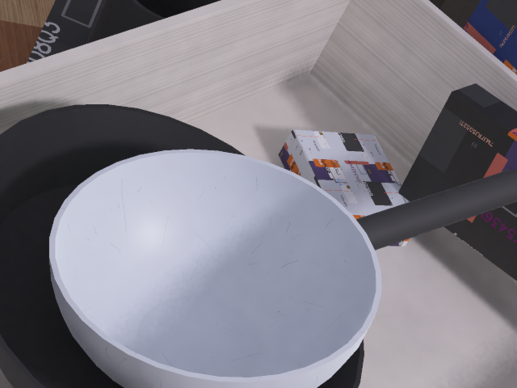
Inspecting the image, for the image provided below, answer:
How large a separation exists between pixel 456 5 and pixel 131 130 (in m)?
1.827

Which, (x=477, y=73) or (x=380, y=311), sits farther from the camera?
(x=477, y=73)

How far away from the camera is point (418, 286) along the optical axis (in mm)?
969

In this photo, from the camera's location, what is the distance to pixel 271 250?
0.777 m

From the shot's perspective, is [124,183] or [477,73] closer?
[124,183]

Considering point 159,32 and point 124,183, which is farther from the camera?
point 159,32

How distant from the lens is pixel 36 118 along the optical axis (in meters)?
0.755

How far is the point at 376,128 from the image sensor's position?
1.083 m

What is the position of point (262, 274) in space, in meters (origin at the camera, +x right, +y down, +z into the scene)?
(0.003, 0.046, 0.776)

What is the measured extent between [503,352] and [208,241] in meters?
0.280

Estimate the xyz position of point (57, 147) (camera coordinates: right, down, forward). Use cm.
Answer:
(-11.5, -2.7, 77.6)

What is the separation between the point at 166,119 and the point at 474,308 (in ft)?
0.978

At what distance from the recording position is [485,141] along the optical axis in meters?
0.941

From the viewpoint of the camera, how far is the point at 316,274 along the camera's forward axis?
0.762 m

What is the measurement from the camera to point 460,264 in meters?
1.007

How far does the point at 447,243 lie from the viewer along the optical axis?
40.11 inches

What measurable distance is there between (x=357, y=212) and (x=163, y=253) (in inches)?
8.64
